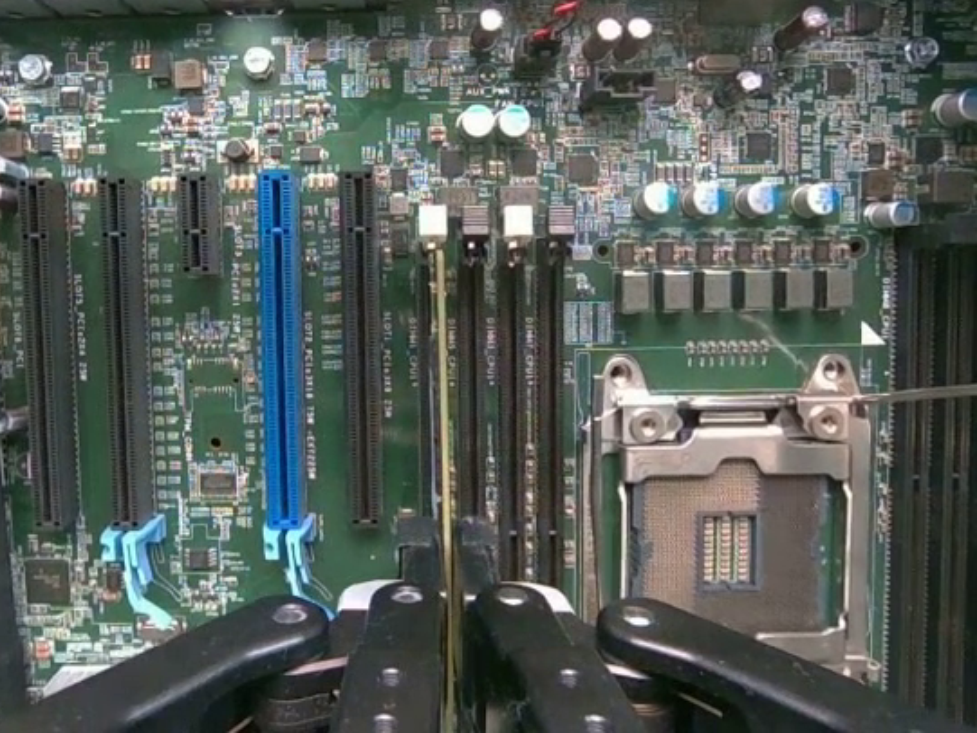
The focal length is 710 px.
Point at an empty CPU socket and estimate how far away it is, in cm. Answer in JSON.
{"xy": [726, 526], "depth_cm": 18.5}
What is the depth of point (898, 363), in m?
0.185
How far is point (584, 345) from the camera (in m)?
0.185
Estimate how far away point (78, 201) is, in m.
0.185
